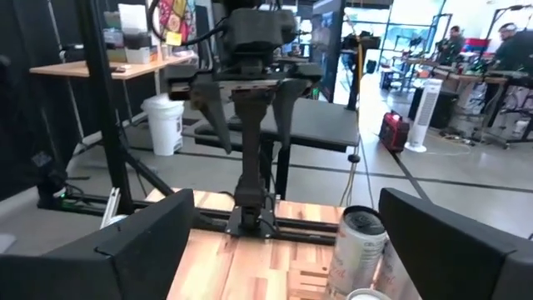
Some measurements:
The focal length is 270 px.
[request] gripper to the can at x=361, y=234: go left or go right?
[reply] right
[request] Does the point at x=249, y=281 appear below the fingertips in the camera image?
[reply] yes
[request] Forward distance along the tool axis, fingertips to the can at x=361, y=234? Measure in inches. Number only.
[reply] 6.5
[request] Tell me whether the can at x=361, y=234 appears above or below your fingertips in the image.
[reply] below
